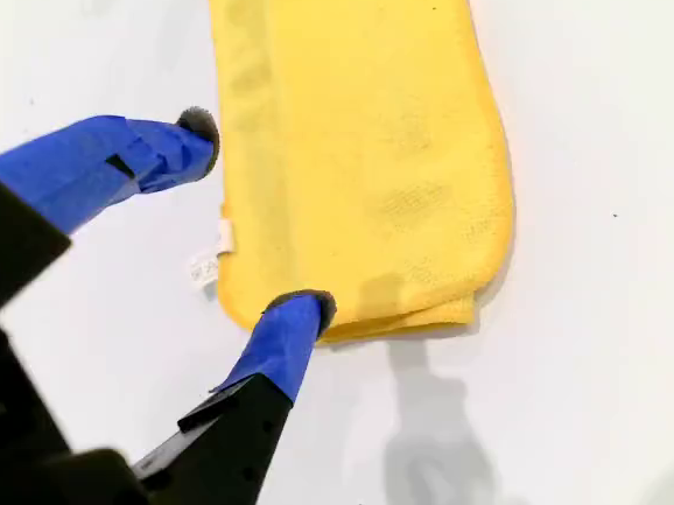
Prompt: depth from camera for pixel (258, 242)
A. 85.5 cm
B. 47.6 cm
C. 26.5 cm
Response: C.

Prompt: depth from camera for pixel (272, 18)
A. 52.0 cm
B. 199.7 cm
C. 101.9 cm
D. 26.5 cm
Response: D.

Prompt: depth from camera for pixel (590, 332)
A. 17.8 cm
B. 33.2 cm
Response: A.

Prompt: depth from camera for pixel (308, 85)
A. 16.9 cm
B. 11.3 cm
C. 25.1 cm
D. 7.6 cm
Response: C.

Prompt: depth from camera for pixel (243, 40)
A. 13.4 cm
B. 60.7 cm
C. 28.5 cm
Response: C.

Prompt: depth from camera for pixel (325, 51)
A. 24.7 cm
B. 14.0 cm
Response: A.

